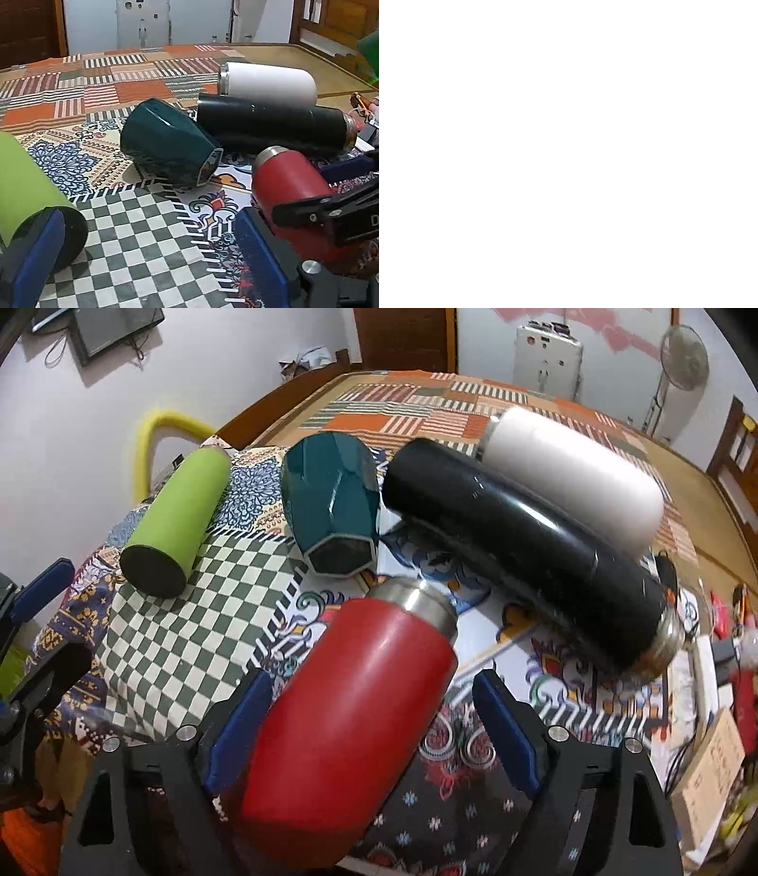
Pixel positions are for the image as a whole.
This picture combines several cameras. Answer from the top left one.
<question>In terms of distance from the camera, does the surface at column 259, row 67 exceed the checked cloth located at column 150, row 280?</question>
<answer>Yes.</answer>
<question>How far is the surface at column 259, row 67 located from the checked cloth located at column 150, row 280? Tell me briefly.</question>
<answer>Close to 29.6 cm.</answer>
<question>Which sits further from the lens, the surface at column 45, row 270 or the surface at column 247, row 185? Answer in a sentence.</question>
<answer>I think the surface at column 247, row 185.</answer>
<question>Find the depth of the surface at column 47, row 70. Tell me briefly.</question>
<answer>Roughly 106.3 cm.</answer>
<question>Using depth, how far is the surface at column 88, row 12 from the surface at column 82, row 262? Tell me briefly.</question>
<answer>~210.2 cm</answer>
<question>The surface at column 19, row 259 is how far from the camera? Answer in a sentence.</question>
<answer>The depth is 7.3 cm.</answer>
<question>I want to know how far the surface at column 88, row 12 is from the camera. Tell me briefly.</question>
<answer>Maybe 180.8 cm.</answer>
